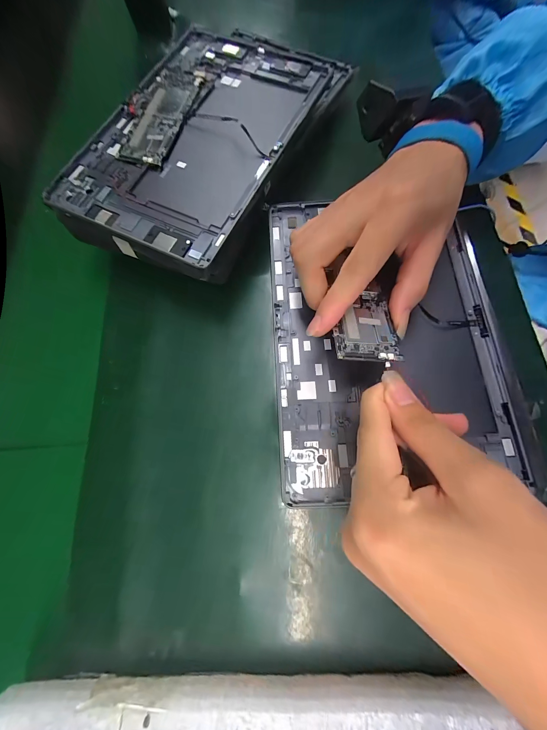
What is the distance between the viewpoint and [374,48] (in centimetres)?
41.1

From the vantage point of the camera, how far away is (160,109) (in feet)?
0.814

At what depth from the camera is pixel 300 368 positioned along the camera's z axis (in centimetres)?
21.1

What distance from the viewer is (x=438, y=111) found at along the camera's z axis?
199mm

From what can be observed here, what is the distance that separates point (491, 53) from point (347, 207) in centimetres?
16.8

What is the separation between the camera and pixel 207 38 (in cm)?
27.6

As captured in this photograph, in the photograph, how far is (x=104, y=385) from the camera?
236 millimetres

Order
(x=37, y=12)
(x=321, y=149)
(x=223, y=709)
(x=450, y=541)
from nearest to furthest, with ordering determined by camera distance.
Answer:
1. (x=450, y=541)
2. (x=223, y=709)
3. (x=321, y=149)
4. (x=37, y=12)

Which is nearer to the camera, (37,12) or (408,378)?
(408,378)

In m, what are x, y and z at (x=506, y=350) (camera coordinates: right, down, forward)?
(0.190, -0.011, 0.216)

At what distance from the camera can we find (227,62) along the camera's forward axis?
264 millimetres

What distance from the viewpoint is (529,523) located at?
92mm

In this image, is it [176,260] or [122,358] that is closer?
[176,260]

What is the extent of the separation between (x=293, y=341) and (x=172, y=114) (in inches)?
9.61

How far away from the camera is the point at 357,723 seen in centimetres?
14.5

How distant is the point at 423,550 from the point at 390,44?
0.643 meters

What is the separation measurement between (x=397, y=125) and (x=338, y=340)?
0.642 feet

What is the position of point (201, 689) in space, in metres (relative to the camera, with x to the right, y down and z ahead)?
(-0.044, 0.197, 0.162)

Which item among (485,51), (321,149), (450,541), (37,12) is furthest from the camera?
(37,12)

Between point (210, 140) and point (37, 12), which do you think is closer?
point (210, 140)

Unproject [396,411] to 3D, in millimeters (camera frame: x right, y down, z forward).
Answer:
(66, 25, 142)

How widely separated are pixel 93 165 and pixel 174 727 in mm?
403
